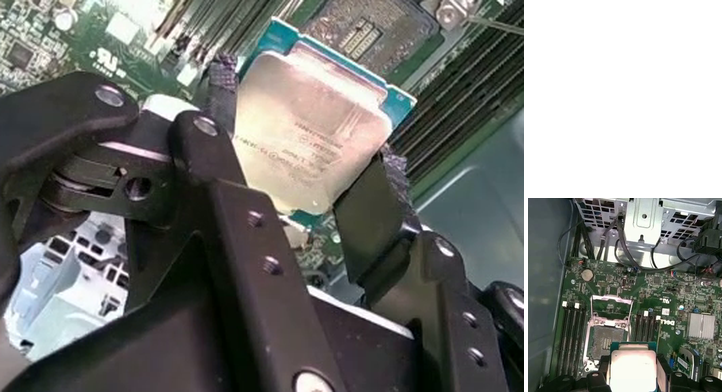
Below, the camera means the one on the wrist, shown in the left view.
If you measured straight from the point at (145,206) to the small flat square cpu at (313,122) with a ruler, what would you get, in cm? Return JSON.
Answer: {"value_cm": 5.6}
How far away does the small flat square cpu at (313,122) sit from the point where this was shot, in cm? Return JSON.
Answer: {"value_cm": 14.2}
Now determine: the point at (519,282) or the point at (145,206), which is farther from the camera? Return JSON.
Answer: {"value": "point at (519,282)"}
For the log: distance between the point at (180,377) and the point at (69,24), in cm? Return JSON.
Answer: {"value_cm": 24.1}
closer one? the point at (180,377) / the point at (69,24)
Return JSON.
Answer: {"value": "point at (180,377)"}
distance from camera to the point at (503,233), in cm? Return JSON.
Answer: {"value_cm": 24.4}
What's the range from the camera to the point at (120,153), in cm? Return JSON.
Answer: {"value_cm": 9.9}
